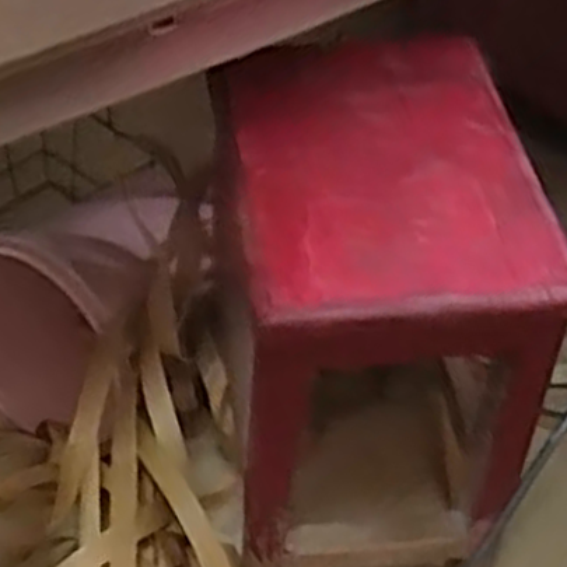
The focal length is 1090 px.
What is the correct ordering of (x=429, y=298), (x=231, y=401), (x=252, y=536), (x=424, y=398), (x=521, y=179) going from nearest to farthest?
(x=429, y=298)
(x=521, y=179)
(x=252, y=536)
(x=231, y=401)
(x=424, y=398)

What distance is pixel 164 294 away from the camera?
101.9 centimetres

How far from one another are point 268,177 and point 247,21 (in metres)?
0.152

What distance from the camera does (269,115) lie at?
86.4cm

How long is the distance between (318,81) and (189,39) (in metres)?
0.280

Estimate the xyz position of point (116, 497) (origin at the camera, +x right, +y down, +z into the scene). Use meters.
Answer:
(-0.144, 0.185, 0.926)

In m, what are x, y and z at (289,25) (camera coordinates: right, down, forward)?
(0.003, -0.165, 0.715)

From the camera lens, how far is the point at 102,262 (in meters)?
1.110

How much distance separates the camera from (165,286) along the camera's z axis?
1.021m

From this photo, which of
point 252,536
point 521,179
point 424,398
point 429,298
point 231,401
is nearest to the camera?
point 429,298

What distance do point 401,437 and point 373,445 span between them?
3.9cm

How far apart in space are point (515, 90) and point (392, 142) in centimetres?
38.2

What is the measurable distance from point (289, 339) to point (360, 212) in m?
0.115

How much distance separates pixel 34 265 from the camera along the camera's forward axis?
1108 mm

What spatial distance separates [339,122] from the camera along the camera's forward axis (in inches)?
34.07

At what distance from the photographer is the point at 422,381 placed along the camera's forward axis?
1.173 metres

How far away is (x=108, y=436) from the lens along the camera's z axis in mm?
959

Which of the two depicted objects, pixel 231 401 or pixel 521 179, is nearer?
pixel 521 179

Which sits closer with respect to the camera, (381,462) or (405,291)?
(405,291)

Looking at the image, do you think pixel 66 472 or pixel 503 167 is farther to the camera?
pixel 66 472

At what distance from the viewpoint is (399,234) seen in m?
0.758

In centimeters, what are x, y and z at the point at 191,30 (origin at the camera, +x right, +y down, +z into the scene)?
(-5.4, -14.7, 64.3)

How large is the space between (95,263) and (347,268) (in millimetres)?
446
